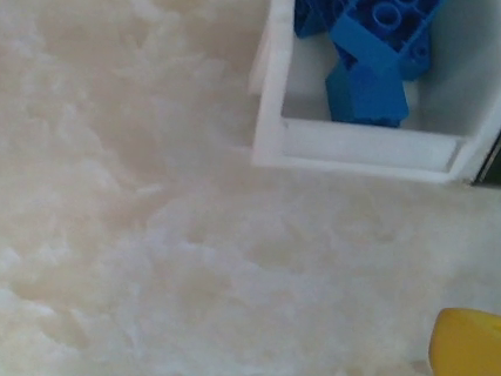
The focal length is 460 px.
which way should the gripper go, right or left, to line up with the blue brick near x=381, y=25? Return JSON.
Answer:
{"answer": "right"}
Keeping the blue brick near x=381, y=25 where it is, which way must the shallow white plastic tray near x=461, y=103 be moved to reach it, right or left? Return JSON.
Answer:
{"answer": "left"}
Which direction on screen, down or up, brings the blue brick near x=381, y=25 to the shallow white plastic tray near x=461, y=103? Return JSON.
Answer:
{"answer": "down"}
